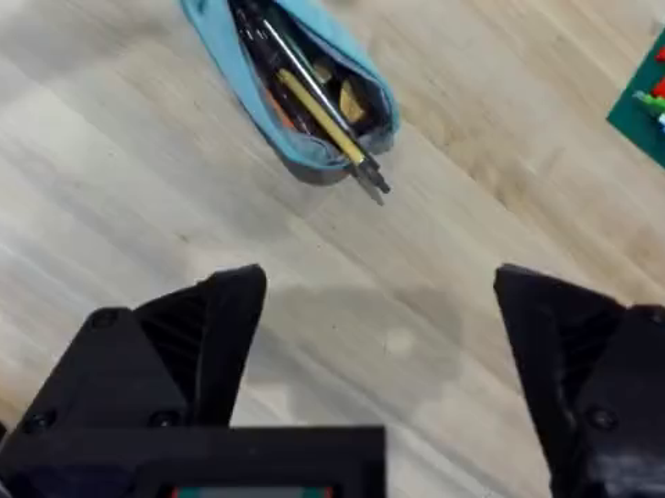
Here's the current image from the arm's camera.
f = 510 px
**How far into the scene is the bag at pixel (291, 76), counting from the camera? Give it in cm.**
approximately 43.3 cm

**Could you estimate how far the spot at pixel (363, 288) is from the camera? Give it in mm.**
approximately 463 mm

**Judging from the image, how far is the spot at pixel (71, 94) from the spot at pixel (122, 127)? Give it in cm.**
approximately 4.8 cm

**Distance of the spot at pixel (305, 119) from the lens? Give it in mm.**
approximately 428 mm

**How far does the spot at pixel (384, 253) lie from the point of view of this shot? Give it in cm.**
approximately 46.7 cm

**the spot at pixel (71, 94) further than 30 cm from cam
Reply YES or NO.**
YES

